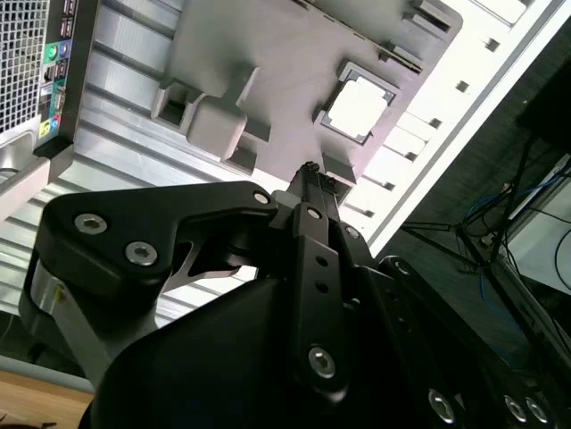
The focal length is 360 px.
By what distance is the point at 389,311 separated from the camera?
0.281 ft

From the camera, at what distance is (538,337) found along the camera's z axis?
88.7cm

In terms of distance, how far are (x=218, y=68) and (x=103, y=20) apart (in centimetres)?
10.5

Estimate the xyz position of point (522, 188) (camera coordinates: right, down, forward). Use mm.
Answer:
(883, -91, 1298)

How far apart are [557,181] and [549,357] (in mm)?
611

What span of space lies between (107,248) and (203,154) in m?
0.31

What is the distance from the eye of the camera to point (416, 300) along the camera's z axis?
0.11 metres

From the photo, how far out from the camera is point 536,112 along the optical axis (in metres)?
1.14

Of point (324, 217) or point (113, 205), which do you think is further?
point (324, 217)

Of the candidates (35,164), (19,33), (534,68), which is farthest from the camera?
(534,68)

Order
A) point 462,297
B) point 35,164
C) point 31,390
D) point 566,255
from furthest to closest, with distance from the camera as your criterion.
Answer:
point 462,297 > point 566,255 > point 31,390 > point 35,164

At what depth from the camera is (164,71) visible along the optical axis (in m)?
0.32

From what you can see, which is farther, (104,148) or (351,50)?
(104,148)

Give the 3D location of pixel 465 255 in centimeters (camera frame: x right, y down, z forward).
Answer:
(68.4, 16.0, 132.9)

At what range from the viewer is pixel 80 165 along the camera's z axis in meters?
0.38

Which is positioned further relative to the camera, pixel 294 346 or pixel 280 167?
pixel 280 167

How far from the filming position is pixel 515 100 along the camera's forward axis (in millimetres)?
1150

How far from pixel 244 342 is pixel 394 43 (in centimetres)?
31.0

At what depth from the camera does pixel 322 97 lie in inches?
13.07

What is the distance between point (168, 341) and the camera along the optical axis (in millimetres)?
61

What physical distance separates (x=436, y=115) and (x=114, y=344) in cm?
35.5

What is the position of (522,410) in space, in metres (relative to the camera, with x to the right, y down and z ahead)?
(0.054, 0.045, 0.080)

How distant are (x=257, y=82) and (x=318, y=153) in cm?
9.2
